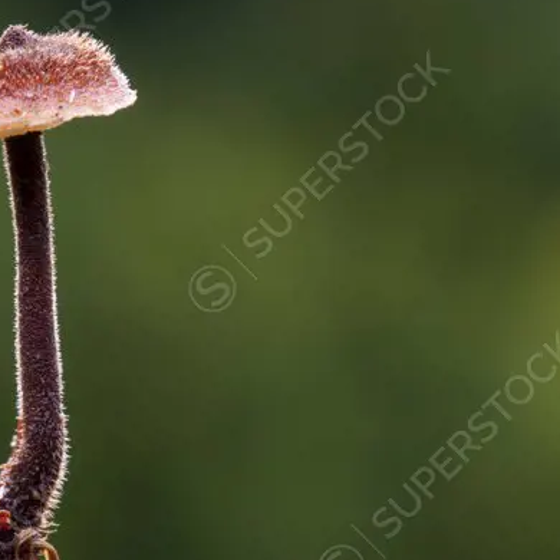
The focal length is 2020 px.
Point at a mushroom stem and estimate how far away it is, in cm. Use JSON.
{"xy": [33, 343], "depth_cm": 15.7}
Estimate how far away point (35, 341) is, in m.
0.157
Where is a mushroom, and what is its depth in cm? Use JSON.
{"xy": [32, 471], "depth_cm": 15.9}
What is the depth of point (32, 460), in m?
0.159
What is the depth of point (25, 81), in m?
0.149
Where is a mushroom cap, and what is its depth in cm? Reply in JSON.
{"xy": [25, 89], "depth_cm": 14.9}
